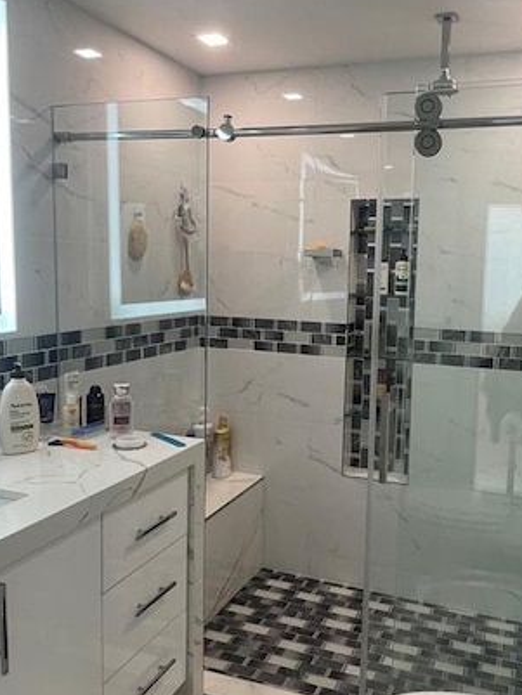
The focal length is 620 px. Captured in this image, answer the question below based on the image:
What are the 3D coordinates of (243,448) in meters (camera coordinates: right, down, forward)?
(-0.07, 0.49, 3.12)

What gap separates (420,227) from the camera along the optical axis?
2185 millimetres

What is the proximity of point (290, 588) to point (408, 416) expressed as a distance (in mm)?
1163

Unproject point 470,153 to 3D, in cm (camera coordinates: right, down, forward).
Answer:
(73, -67, 205)

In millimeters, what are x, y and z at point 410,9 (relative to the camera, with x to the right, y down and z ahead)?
(516, -1162, 2041)

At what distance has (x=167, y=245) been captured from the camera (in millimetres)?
2516

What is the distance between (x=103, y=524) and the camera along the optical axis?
5.16 feet

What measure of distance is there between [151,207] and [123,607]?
1.43 meters

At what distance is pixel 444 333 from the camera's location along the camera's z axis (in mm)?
2215

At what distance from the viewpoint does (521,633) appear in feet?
7.10

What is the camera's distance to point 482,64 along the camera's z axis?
2444 millimetres

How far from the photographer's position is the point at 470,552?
2.23 m

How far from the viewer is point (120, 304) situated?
2427mm

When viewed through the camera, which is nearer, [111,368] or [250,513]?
[111,368]

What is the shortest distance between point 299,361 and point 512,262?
45.8 inches

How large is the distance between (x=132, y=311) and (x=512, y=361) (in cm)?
145

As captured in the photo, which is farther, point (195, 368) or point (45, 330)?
point (195, 368)

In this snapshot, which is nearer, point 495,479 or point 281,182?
point 495,479

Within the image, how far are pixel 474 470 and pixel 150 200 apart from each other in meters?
1.60

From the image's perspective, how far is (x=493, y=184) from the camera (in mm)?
2058

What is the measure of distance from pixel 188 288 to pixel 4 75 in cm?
106
